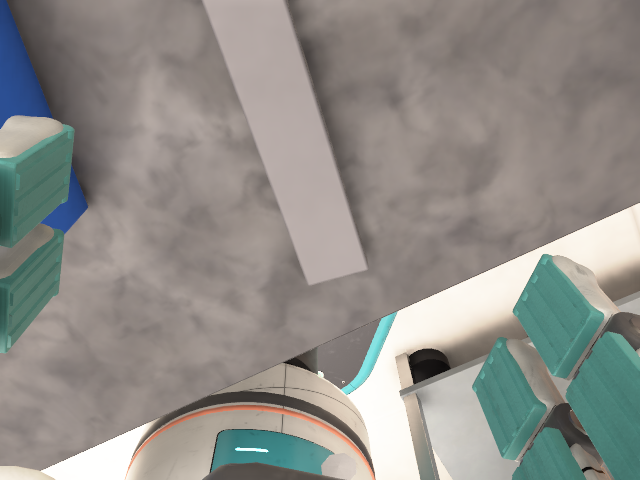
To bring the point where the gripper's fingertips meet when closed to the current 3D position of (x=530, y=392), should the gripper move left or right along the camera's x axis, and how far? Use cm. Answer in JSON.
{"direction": "right", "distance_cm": 5.8}

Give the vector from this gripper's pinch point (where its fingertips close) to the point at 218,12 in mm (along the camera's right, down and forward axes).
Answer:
(-44, -121, 127)

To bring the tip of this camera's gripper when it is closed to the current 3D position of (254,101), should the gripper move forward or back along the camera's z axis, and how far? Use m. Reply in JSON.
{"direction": "forward", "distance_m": 0.148}

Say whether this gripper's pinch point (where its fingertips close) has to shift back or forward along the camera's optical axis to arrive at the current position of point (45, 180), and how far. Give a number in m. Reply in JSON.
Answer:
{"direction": "back", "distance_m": 0.029}

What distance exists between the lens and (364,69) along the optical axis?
305 mm

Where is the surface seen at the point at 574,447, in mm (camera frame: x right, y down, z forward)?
(57, 46, 125)

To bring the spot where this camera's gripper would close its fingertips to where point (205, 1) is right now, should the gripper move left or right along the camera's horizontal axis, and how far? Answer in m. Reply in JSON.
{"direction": "left", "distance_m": 0.050}

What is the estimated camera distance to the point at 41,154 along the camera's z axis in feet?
0.383

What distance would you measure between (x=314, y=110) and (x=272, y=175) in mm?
44

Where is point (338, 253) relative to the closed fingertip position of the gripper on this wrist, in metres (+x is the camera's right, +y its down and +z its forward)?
(0.017, 0.000, 0.190)

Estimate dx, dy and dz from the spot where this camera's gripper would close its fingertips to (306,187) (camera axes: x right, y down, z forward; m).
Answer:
(-0.002, -0.038, 0.170)

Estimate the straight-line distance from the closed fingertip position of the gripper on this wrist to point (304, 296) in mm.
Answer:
223

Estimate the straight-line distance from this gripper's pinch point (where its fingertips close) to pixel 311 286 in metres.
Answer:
0.219

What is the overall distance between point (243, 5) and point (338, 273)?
0.161 meters

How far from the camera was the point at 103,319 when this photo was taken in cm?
37.7

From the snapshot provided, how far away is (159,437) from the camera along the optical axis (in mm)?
594

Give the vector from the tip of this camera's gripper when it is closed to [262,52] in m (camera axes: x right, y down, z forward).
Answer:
(-0.023, -0.104, 0.136)

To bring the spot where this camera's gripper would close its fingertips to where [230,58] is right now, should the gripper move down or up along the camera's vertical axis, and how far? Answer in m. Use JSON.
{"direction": "up", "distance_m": 0.101}

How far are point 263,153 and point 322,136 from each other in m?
0.034

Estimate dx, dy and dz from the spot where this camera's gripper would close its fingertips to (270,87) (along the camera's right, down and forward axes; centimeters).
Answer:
(-2.0, -8.8, 14.4)
